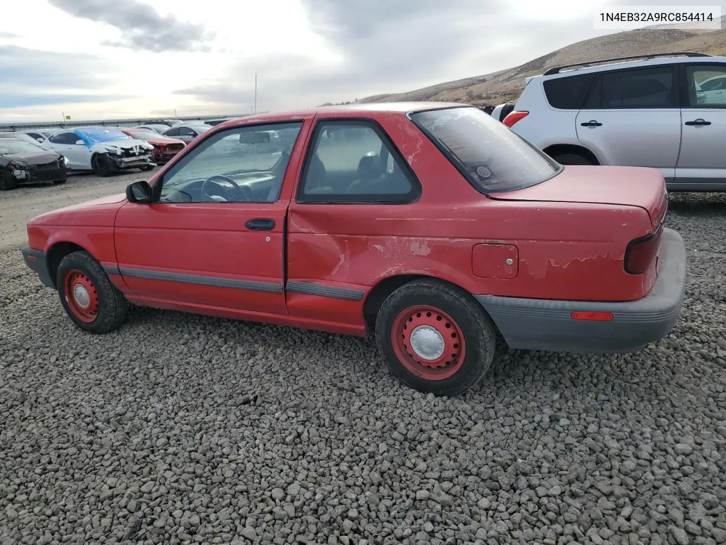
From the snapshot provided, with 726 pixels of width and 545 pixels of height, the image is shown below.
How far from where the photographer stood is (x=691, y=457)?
8.18 feet

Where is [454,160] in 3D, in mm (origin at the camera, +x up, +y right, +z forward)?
(591, 486, 2930)

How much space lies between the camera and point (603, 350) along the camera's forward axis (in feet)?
9.00

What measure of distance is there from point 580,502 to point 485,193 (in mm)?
1485

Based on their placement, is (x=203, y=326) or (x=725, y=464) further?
(x=203, y=326)

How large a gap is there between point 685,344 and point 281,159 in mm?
2802

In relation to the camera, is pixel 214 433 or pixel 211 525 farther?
pixel 214 433

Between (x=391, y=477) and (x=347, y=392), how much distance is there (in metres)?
0.80

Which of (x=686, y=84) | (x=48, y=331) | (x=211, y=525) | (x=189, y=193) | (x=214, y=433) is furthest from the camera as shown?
(x=686, y=84)

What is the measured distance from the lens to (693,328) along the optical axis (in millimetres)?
3686

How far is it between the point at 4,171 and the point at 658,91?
47.0ft

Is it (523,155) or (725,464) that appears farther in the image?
(523,155)

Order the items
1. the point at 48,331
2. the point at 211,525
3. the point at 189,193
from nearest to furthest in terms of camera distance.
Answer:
the point at 211,525 < the point at 189,193 < the point at 48,331

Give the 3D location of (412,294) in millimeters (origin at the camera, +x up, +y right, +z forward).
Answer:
(-121, 266, 2990)

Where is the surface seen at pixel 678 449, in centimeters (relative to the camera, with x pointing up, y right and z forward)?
(-81, 145, 254)

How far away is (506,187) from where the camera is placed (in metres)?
2.96

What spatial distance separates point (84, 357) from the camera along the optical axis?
3.96m

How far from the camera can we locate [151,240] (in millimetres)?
3857

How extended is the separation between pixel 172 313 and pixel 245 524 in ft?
8.92

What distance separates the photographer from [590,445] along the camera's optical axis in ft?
8.61

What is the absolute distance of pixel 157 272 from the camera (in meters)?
3.90

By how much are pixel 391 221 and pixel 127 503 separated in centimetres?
186

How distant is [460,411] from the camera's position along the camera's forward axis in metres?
2.99
